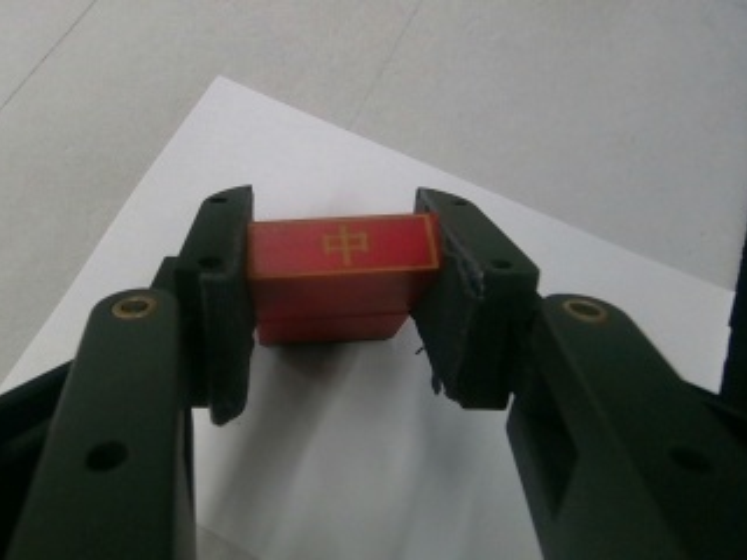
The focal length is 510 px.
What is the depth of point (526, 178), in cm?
13.9
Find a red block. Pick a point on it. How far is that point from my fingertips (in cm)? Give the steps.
Where the fingertips would meet: pixel (321, 258), depth ≈ 10.8 cm
Red block: pixel (341, 271), depth ≈ 7.6 cm
Ahead = object depth − fingertip depth = 7.6 − 10.8 = -3.2 cm
Right of the fingertips ≈ 0.2 cm
Down from the fingertips ≈ 0.3 cm
Straight-line distance = √(ahead² + right² + down²) = √((-3.2)² + 0.2² + 0.3²) = 3.2 cm
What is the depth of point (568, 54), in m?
0.155
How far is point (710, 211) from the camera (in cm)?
13.7
